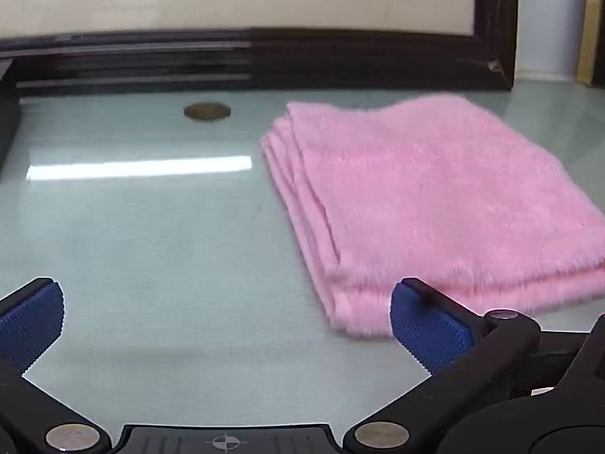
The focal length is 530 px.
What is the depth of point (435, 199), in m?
0.234
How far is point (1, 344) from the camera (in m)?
0.102
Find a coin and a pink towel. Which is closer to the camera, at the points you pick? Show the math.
Coin: at (208, 112), depth ≈ 38.5 cm
Pink towel: at (442, 203), depth ≈ 23.1 cm
Depths: 23.1 < 38.5
Closer to the camera: pink towel
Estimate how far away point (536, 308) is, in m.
0.199
